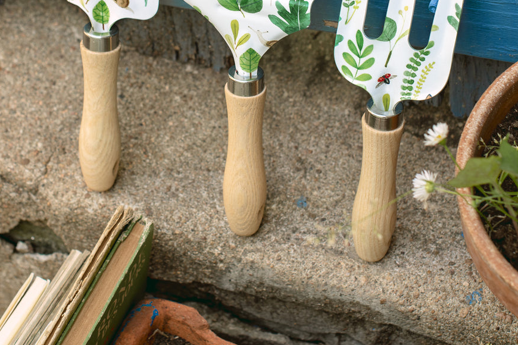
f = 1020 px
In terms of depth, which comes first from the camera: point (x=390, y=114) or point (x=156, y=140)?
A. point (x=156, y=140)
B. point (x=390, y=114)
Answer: B. point (x=390, y=114)
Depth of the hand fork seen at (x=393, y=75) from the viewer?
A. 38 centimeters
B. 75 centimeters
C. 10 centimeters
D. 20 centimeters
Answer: B. 75 centimeters
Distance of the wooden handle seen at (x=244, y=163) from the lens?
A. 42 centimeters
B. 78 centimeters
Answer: B. 78 centimeters
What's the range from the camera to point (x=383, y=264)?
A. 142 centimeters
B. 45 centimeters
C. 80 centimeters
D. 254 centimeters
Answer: C. 80 centimeters
